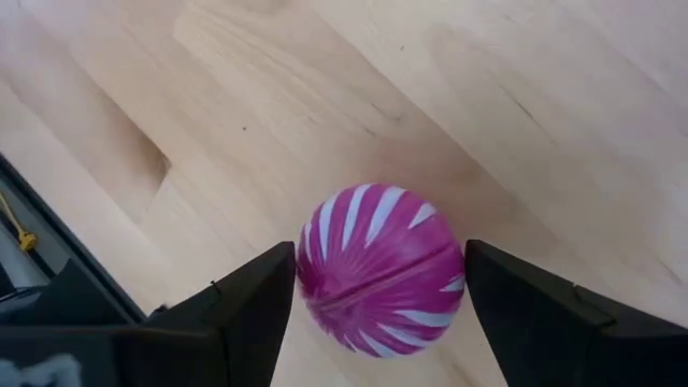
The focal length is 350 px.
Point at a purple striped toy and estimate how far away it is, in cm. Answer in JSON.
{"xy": [381, 257], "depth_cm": 9.5}
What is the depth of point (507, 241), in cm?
11.7
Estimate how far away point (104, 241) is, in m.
0.199
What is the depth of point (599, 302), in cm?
6.6
